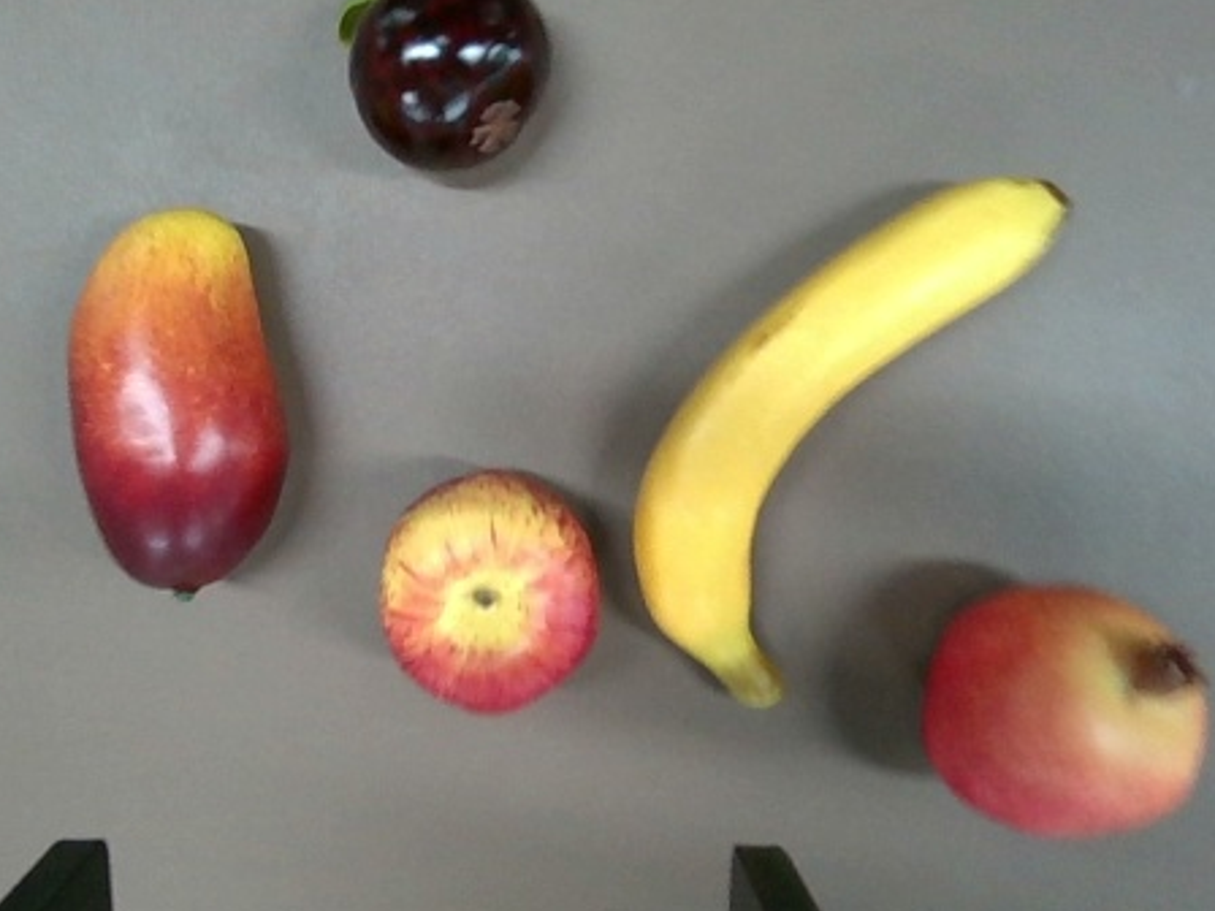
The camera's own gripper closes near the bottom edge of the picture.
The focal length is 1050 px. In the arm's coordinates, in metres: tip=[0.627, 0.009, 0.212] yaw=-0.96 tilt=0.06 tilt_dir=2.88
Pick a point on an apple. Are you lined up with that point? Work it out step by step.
Apple: at (489, 589)
Going straight down, the gripper lands at: (477, 646)
Offset right in the picture ≈ 0.004 m
Offset up in the picture ≈ 0.018 m
Picture right, in the arm's axes = (cos(yaw), sin(yaw)) = (cos(-0.96), sin(-0.96)) = (0.574, -0.819)
Picture up, in the arm's axes = (-sin(yaw), cos(yaw)) = (0.819, 0.574)
Move = offset right × picture right + offset up × picture up = 0.004 × (0.574, -0.819) + 0.018 × (0.819, 0.574) = (0.017, 0.007) m
Goal = tip + move = (0.627, 0.009) + (0.017, 0.007) = (0.644, 0.016) m
Distance to move = √(0.017² + 0.007²) = 0.018 m
Lined up (within 0.02 m)? 0.018 < 0.02, so yes
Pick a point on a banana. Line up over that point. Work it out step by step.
Banana: at (817, 408)
Going straight down, the gripper lands at: (477, 646)
Offset right in the picture ≈ 0.106 m
Offset up in the picture ≈ 0.069 m
Picture right, in the arm's axes = (cos(yaw), sin(yaw)) = (cos(-0.96), sin(-0.96)) = (0.574, -0.819)
Picture up, in the arm's axes = (-sin(yaw), cos(yaw)) = (0.819, 0.574)
Move = offset right × picture right + offset up × picture up = 0.106 × (0.574, -0.819) + 0.069 × (0.819, 0.574) = (0.117, -0.047) m
Goal = tip + move = (0.627, 0.009) + (0.117, -0.047) = (0.744, -0.038) m
Distance to move = √(0.117² + (-0.047)²) = 0.126 m
Lined up to begin with (within 0.02 m)? 0.126 ≥ 0.02, so no
